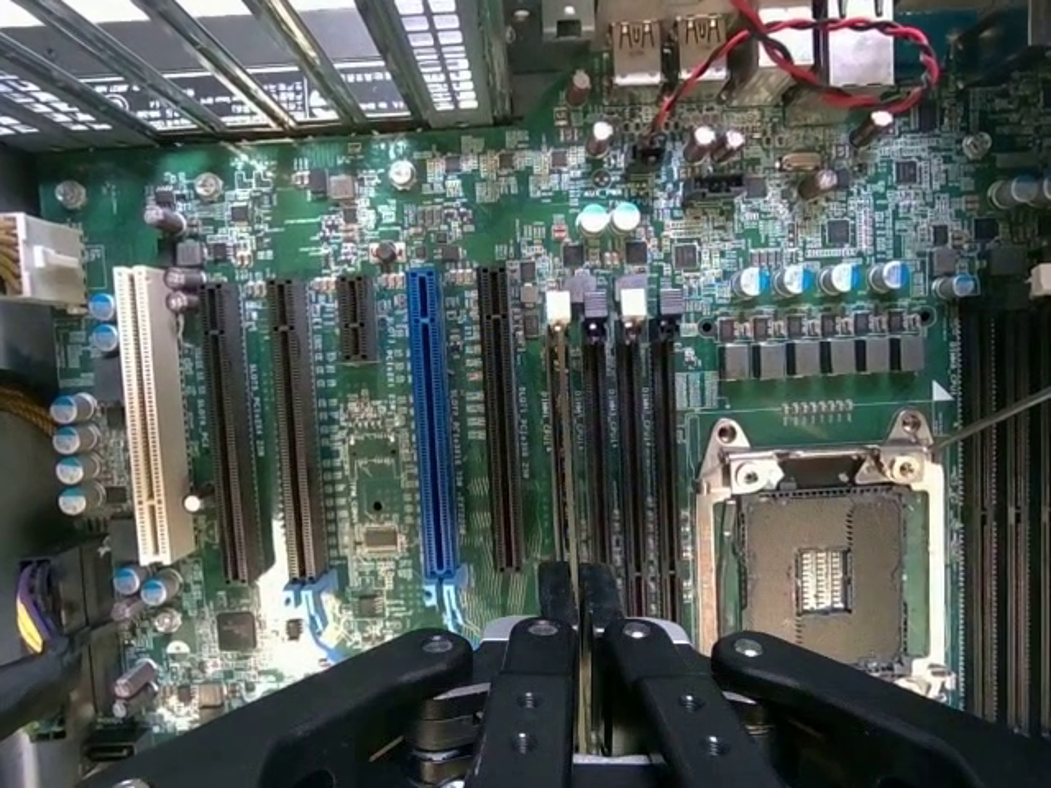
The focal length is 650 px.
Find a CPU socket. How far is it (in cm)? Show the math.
Location: (816, 568)
Edges: (697, 562), (944, 552)
Span in pixels = √((944 − 697)² + (562 − 552)²) = 247 px
True span ≈ 7.7 cm
Depth = focal length × true span ÷ span in pixels = 650 × 7.7 ÷ 247 = 20.3 cm
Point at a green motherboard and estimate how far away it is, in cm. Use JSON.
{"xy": [370, 476], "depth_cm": 20.0}
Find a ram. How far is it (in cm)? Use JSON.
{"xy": [564, 452], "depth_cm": 19.6}
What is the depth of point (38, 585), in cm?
17.1
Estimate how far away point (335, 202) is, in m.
0.195
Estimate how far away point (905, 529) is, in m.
0.197
